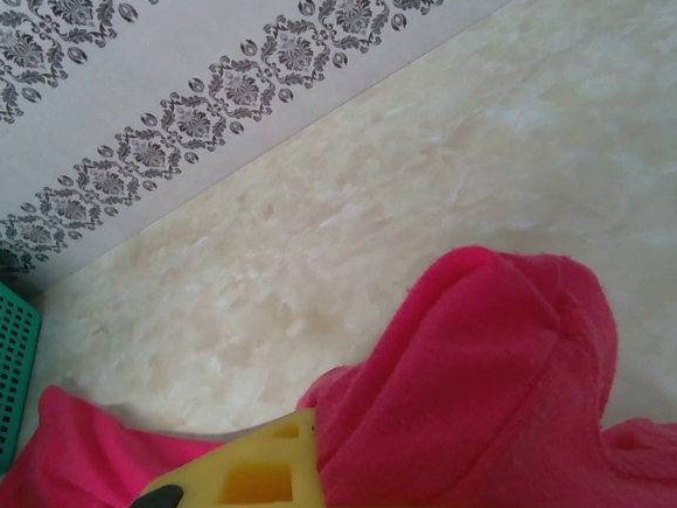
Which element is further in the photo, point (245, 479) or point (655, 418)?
point (655, 418)

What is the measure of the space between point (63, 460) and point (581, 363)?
43.5 cm

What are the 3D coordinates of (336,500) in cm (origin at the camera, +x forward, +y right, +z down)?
(6.0, 0.0, 3.2)

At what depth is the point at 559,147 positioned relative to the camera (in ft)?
1.025

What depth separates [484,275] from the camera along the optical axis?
6.7 centimetres

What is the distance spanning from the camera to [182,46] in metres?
0.385

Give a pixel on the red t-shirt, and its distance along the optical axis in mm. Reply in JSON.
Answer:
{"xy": [480, 375], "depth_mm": 64}

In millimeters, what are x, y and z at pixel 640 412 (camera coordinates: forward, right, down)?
(221, 145, 76)

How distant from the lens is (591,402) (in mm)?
69

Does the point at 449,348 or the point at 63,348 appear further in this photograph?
the point at 63,348

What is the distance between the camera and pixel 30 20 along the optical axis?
34.8 cm

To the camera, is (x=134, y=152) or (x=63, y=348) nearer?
(x=134, y=152)

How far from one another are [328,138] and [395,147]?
0.257 ft

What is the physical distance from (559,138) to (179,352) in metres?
0.347

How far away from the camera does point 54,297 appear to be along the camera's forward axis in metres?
0.562

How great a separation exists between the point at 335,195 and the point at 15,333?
39.6 cm

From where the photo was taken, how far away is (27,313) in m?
0.522

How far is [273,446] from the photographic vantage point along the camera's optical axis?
0.074 m
